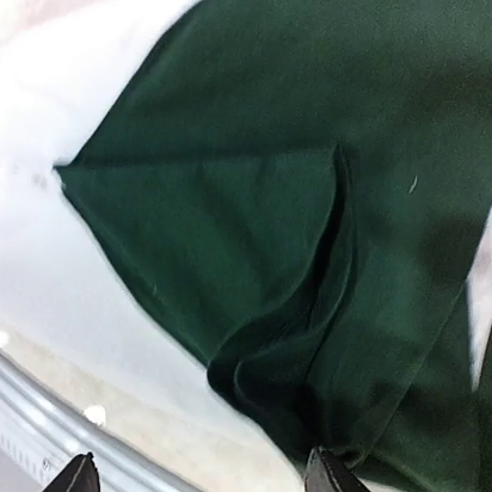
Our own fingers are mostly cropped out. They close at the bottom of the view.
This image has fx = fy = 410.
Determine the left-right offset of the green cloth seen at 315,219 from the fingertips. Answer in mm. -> 49 mm to the right
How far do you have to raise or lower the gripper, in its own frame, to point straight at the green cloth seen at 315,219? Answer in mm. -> 35 mm up
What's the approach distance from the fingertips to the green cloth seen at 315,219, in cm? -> 9.6 cm
